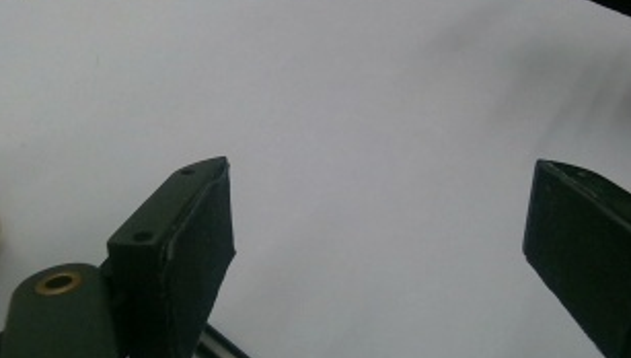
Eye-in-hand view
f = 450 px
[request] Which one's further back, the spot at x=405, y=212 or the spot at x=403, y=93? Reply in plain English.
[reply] Seen from the camera, of the spot at x=405, y=212 and the spot at x=403, y=93 the further one is the spot at x=403, y=93.
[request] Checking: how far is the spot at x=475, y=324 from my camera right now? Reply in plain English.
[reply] Along the camera's viewing axis, the spot at x=475, y=324 is 20.4 cm out.
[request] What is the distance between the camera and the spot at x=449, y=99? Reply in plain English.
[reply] Seen from the camera, the spot at x=449, y=99 lies at a depth of 31.7 cm.
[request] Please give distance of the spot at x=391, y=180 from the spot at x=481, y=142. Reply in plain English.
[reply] Straight-line distance, the spot at x=391, y=180 to the spot at x=481, y=142: 7.7 cm.
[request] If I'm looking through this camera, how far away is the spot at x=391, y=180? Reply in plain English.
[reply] The spot at x=391, y=180 has a depth from the camera of 25.8 cm.
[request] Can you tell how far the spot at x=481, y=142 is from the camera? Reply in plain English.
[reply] Looking through the camera, the spot at x=481, y=142 is about 29.1 cm away.
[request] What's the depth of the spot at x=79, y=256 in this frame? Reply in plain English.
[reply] The camera depth at the spot at x=79, y=256 is 20.2 cm.
